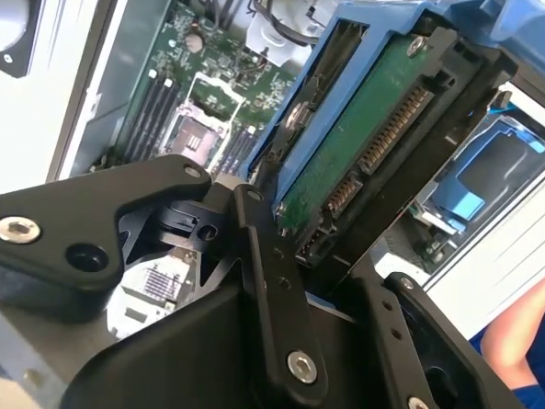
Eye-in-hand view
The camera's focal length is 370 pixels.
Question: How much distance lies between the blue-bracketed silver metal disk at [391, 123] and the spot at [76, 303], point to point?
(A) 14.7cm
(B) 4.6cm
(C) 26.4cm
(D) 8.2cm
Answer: D

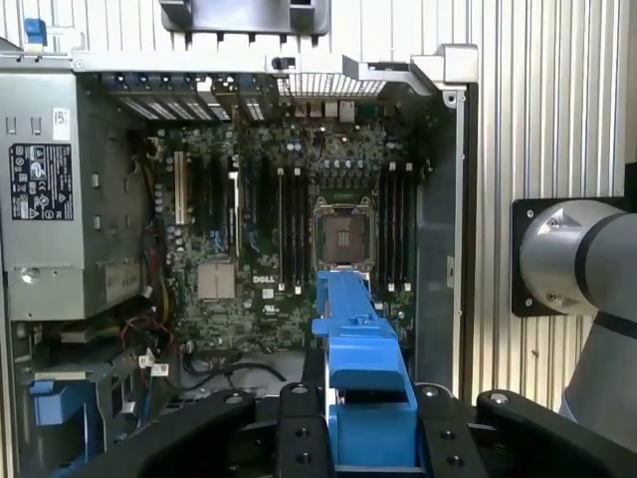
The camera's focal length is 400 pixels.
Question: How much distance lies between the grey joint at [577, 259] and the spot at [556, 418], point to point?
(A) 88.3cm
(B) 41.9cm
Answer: B

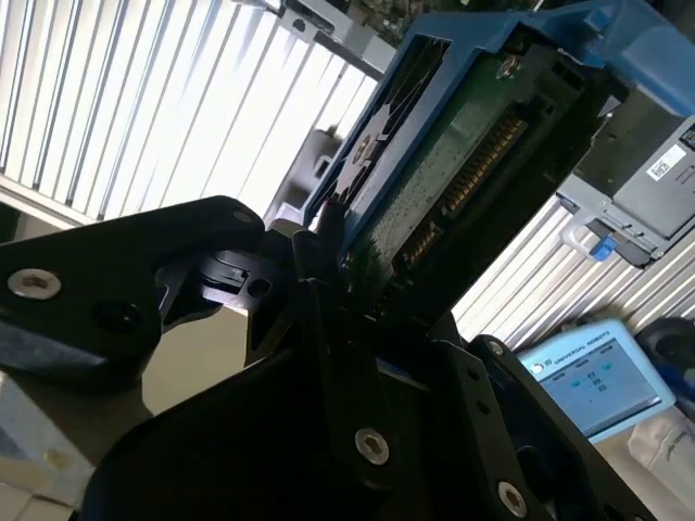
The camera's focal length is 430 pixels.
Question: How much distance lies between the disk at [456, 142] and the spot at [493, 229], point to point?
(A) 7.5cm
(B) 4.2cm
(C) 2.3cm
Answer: C

